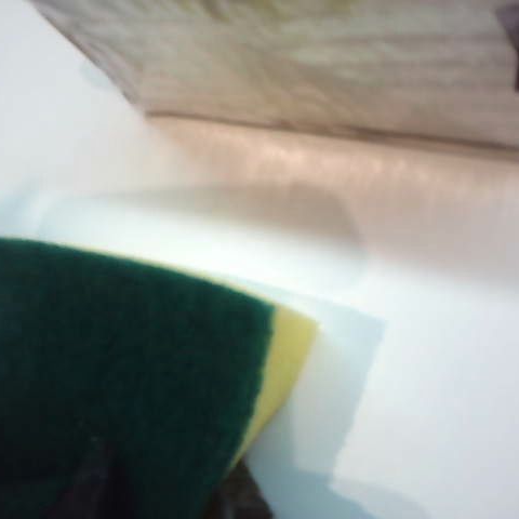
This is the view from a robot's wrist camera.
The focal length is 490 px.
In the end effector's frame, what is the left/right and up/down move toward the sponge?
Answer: left 0.0 centimeters and up 2.2 centimeters
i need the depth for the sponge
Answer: 8.4 centimeters
